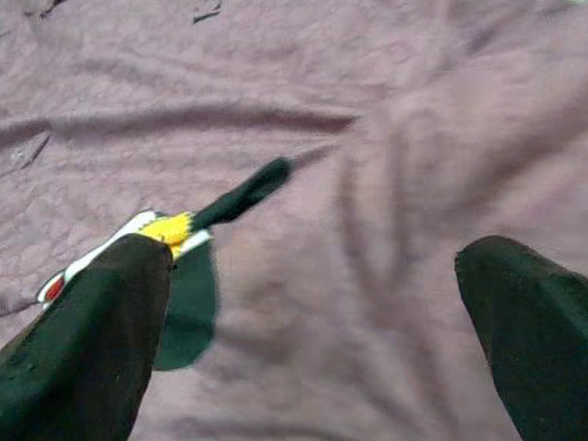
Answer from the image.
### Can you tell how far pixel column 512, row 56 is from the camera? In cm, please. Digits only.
16

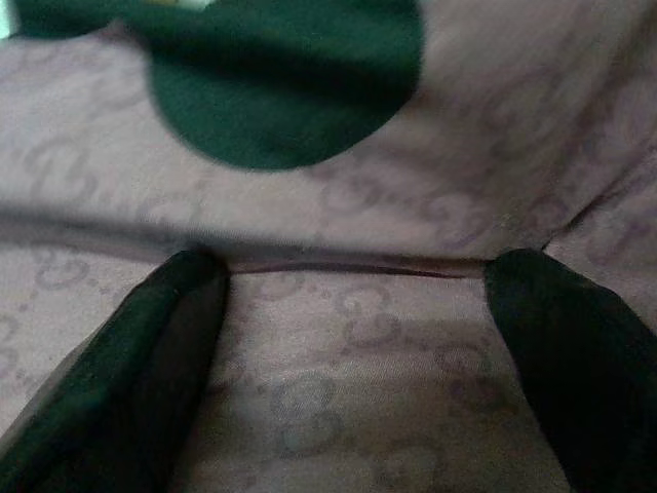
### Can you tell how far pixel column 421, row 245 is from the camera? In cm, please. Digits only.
9

